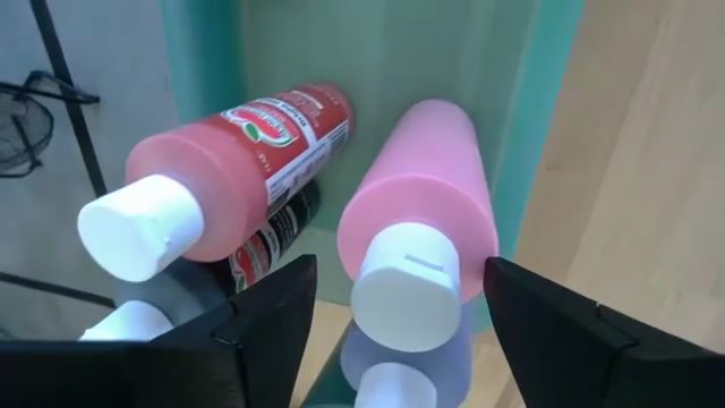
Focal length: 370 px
Gripper needs to go left or right to reach the red-pink bottle at x=232, y=147? -> Left
What distance along the pointing axis separates the jaws from the red-pink bottle at x=232, y=147, in millimeters? -> 30 millimetres
Distance and direction, both horizontal and vertical, from the gripper's aim to the pale pink bottle at x=419, y=227, in millimeters? -> Right by 5 millimetres, up by 15 millimetres
What's the z-distance of the pale pink bottle at x=419, y=227 from the camera, in millimeters? -> 103 millimetres
For alignment with the red-pink bottle at x=232, y=147, how much vertical motion in the tool frame does the gripper need, in millimeters? -> Up by 31 millimetres
